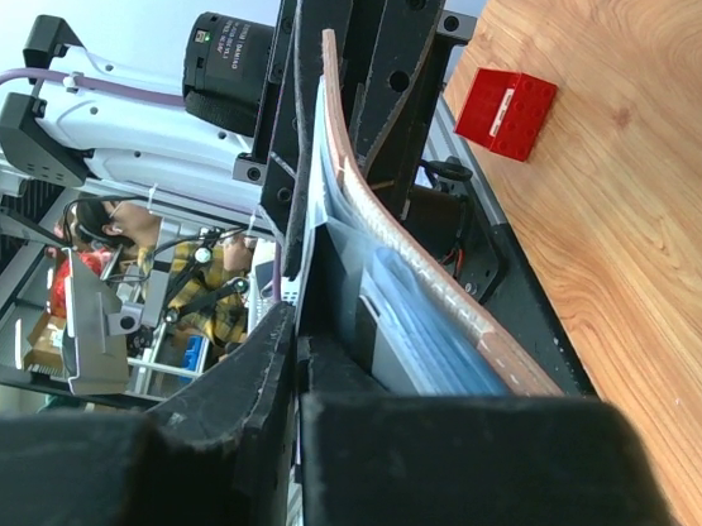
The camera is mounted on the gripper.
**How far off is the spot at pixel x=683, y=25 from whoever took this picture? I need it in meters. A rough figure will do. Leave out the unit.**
0.32

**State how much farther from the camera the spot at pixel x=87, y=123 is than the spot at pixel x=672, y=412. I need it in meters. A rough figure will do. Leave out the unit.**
0.10

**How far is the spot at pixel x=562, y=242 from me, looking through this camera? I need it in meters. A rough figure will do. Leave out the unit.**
0.37

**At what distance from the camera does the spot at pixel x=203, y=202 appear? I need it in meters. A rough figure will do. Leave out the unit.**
0.80

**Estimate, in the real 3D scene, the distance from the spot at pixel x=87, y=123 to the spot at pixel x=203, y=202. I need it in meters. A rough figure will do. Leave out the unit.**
0.44

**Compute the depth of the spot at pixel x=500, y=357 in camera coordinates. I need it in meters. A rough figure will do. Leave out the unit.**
0.08

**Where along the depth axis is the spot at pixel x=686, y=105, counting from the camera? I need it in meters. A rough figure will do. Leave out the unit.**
0.30

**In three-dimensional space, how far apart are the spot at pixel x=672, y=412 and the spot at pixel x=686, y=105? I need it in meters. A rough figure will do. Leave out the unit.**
0.16

